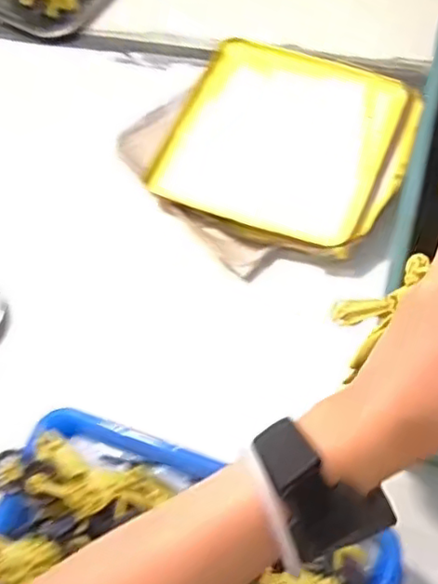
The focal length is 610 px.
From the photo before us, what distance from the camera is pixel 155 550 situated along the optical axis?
263 millimetres

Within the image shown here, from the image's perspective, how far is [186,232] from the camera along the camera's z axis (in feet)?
2.241

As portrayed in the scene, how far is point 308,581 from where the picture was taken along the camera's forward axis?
1.452ft

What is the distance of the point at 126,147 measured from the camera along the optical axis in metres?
0.738

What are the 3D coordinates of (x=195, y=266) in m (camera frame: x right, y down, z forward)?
(-0.022, -0.025, 0.665)

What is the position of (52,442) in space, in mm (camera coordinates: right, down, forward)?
(-136, 126, 522)

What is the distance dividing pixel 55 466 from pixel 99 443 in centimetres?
5.8

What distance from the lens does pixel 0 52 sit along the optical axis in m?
0.797

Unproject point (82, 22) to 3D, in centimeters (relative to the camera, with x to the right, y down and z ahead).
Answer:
(-17.1, -34.5, 85.8)

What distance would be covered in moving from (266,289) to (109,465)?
254mm

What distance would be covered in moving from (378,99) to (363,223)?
0.562 feet

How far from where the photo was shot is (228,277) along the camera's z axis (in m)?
0.659

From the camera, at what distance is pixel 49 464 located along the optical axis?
51.3cm

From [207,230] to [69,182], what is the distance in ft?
0.536

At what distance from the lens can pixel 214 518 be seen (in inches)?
10.33

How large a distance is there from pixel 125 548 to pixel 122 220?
0.468 m

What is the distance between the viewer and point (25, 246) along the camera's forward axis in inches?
28.35
